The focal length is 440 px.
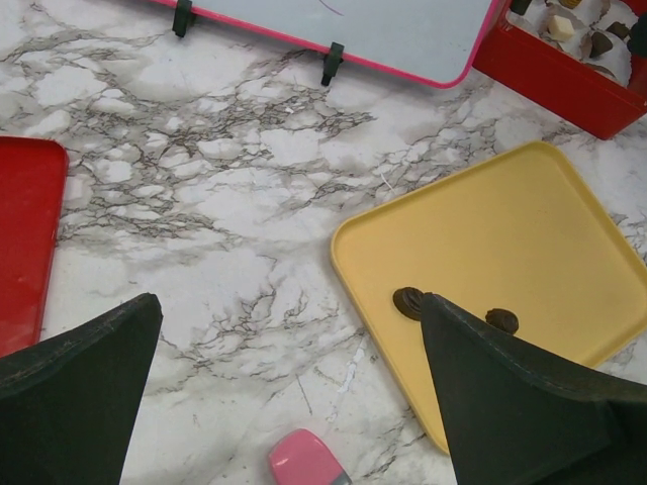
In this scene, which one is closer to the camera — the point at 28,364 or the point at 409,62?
the point at 28,364

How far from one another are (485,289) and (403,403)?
135mm

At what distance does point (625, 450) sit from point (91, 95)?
0.443 meters

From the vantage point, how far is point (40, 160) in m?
0.351

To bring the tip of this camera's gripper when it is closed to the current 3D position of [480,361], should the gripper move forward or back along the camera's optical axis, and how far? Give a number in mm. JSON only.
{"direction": "back", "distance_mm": 49}

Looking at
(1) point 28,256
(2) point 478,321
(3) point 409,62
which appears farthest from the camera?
(3) point 409,62

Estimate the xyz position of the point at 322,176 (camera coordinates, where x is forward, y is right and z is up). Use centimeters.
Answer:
(41.7, -0.1, 6.3)

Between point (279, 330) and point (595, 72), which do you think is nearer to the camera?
point (279, 330)

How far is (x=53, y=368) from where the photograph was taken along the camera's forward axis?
3.29 inches

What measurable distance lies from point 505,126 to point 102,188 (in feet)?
1.403

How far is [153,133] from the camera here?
1.275ft

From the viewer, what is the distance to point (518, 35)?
1.561 ft

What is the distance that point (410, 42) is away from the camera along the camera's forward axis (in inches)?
17.36

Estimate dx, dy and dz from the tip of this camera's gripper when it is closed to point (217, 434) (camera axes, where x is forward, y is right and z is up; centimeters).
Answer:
(16.5, -6.5, -12.0)

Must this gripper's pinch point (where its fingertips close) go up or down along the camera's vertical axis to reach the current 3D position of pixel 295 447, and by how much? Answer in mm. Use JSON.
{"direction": "down", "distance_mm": 124}

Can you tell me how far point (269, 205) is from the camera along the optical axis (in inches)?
15.43

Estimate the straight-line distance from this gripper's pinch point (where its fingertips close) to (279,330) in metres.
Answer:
0.212

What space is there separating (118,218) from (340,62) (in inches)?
10.43

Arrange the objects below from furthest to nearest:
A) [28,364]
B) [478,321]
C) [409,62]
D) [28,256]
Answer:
[409,62] > [28,256] > [478,321] > [28,364]

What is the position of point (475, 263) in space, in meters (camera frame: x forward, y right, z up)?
(0.422, 0.145, -0.020)

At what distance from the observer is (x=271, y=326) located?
0.352 metres

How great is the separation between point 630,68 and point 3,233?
72.3 centimetres

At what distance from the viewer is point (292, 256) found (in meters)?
0.379

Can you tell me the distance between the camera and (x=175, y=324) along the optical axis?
334 mm

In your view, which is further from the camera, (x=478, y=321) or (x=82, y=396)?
(x=478, y=321)

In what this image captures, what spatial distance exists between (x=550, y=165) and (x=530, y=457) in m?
0.485

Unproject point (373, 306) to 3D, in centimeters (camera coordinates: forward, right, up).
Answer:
(37.8, 4.3, -5.5)
